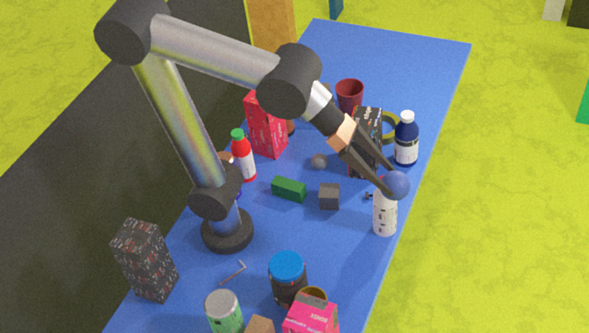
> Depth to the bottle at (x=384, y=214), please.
4.4 feet.
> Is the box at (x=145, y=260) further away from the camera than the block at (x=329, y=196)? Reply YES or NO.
NO.
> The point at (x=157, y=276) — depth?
4.2 feet.
